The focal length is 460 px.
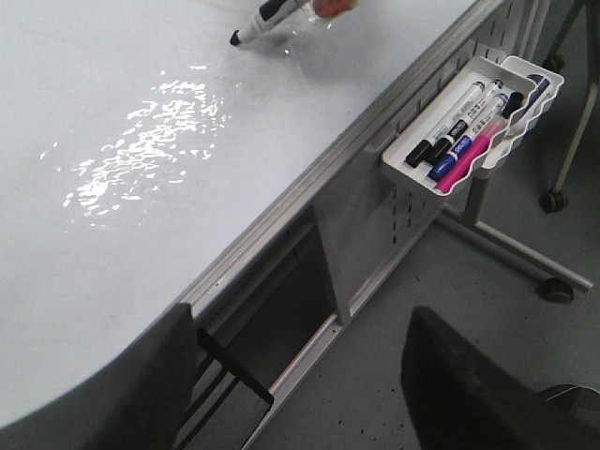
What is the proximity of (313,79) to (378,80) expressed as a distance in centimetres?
5.7

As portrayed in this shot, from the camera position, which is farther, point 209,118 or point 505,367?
point 505,367

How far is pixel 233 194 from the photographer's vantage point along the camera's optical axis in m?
0.31

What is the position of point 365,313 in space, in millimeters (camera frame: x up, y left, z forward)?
(-264, -159, 1137)

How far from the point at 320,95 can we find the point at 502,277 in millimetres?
970

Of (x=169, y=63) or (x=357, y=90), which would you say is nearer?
(x=169, y=63)

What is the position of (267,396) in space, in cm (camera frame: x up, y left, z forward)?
(-24.5, 4.3, 60.0)

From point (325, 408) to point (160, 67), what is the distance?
3.061ft

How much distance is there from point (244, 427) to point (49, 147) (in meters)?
0.46

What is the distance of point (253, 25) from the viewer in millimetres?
304

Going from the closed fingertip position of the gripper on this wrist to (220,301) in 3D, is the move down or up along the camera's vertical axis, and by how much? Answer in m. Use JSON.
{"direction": "down", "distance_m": 0.031}

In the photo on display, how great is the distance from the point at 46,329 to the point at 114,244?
0.06m

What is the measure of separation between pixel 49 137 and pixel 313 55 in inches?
7.04

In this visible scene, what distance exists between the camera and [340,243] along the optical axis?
0.53 m

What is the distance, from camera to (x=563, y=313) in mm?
1069

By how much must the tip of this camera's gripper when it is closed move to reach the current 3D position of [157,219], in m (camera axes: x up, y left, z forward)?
(0.025, 0.087, 0.168)

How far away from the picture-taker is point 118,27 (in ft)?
0.88

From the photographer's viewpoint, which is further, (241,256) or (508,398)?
(241,256)

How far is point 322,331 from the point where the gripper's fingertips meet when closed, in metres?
0.58

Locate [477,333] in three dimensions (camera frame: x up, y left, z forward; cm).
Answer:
(-29.3, -40.9, 107.5)

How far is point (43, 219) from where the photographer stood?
0.833 feet

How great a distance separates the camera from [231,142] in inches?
11.98

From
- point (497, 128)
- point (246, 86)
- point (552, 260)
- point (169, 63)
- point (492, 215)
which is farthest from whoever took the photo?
point (492, 215)

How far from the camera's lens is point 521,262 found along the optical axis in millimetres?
1150

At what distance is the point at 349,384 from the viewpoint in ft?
3.45

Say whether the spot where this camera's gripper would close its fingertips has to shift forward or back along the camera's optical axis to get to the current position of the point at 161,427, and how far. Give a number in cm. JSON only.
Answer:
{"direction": "back", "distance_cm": 2.6}

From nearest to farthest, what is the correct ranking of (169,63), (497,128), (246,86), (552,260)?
(169,63), (246,86), (497,128), (552,260)
